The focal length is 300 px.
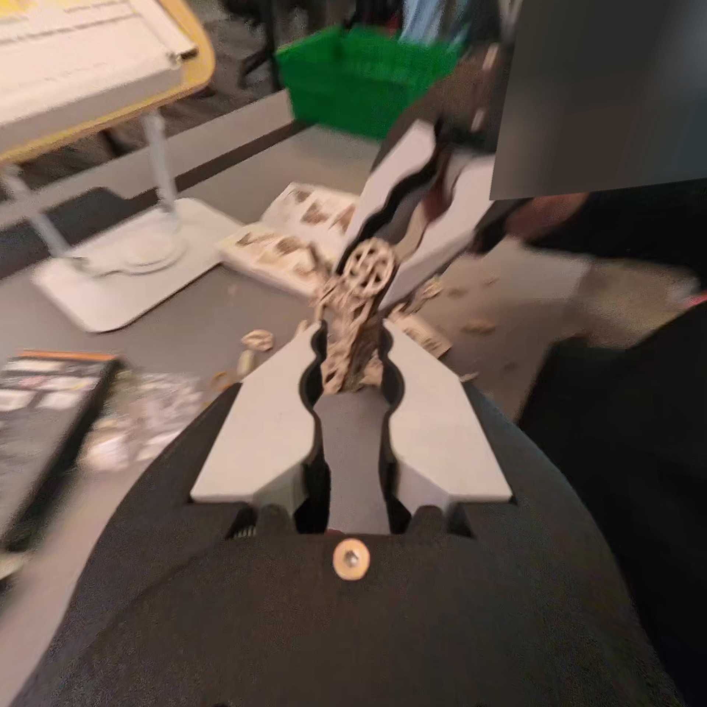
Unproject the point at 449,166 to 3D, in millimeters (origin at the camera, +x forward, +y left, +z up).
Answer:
(196, -63, 123)

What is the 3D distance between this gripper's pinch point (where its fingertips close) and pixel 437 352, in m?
0.18

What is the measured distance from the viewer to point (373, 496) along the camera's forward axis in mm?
240

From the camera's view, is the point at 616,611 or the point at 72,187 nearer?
the point at 616,611

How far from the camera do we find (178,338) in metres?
0.32

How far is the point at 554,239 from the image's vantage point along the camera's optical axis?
25.6cm

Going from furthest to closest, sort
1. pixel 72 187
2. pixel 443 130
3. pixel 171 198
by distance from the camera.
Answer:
pixel 72 187 > pixel 171 198 > pixel 443 130

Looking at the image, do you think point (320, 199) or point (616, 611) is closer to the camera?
point (616, 611)

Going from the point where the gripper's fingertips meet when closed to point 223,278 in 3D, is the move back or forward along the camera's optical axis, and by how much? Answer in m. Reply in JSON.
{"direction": "forward", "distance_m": 0.221}

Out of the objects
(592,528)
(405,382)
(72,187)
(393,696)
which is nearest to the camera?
(393,696)

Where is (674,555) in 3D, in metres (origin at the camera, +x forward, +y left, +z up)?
(0.138, -0.150, -0.094)

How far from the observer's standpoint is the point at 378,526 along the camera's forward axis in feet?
0.75

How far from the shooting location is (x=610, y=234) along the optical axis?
0.25m

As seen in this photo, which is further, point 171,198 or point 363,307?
point 171,198

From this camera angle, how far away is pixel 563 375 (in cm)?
30.6

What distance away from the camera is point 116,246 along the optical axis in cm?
39.5

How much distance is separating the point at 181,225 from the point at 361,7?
128.81 inches

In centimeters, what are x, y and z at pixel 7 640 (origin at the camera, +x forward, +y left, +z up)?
(18.8, 21.9, -18.2)

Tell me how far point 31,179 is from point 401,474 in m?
2.73

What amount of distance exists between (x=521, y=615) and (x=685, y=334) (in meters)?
0.24

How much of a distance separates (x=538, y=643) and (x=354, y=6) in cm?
366.8

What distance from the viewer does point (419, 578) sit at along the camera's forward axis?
0.05 meters

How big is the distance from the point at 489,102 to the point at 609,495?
0.24m

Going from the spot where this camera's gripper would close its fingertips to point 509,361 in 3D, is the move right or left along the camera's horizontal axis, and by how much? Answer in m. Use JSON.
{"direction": "right", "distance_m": 0.164}

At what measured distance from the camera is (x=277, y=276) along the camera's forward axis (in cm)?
35.8

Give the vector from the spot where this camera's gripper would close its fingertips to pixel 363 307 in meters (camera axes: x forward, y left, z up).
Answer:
(0.033, -0.006, 0.013)

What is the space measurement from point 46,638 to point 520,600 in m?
0.30
